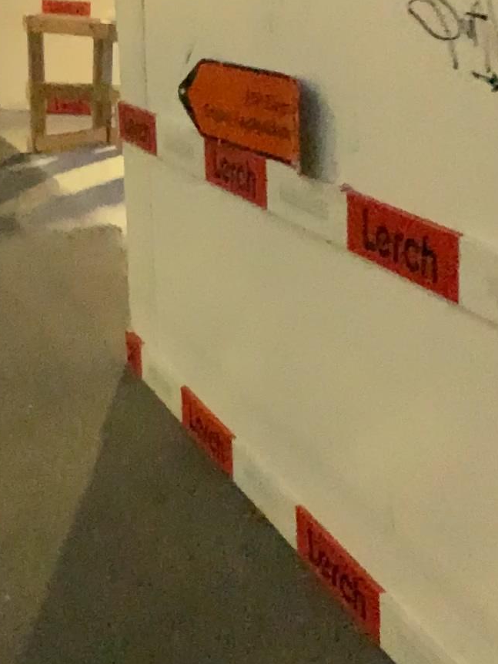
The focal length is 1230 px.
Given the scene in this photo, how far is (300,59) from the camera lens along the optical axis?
3.19 meters

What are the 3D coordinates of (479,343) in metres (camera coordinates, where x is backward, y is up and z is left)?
(-2.59, -0.02, -0.47)

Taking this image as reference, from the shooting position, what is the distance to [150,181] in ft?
14.6

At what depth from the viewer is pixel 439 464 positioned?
283 centimetres

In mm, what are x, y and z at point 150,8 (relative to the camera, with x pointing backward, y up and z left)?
(-4201, 1127, 341)

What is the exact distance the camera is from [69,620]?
3.34m

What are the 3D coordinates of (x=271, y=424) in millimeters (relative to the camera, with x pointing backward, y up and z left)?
(-3741, -272, -66)

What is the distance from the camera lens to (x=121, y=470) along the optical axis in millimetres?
4205

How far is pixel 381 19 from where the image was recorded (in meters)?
2.75

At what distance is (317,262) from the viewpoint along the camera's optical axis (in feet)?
10.8

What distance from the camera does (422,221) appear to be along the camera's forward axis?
8.95ft

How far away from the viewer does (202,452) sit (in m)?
4.32
